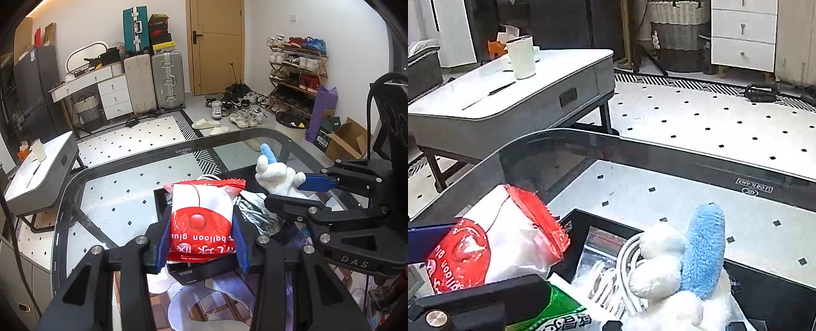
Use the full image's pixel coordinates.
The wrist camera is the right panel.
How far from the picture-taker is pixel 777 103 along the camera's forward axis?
1599 mm

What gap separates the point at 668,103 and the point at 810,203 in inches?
53.32

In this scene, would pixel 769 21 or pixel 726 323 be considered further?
pixel 769 21

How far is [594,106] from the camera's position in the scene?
1232 mm

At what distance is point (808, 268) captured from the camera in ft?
2.485

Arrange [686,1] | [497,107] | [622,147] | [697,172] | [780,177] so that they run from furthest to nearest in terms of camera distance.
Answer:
1. [686,1]
2. [497,107]
3. [622,147]
4. [697,172]
5. [780,177]

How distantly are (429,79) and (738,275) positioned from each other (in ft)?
6.270

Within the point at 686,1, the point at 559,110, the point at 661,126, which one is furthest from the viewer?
the point at 686,1

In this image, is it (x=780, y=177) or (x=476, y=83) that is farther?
(x=476, y=83)

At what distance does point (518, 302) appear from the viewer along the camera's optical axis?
0.393 feet

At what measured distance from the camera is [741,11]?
5.404 ft

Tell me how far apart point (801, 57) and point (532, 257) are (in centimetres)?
180.9

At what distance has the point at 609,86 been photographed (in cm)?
127.2

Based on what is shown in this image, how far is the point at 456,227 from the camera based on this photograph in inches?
5.74

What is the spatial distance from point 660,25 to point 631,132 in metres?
0.897

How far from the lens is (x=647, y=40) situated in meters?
2.318

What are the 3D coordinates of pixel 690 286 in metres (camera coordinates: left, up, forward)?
(-0.023, -0.035, 0.102)

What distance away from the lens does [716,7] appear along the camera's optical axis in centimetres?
170.7

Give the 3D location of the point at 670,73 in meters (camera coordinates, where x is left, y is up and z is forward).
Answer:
(-0.321, 0.540, 2.075)

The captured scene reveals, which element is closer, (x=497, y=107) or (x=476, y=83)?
(x=497, y=107)

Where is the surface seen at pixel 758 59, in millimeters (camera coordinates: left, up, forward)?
(-708, 567, 1722)

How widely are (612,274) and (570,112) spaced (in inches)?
37.39

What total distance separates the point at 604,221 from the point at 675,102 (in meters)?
1.503
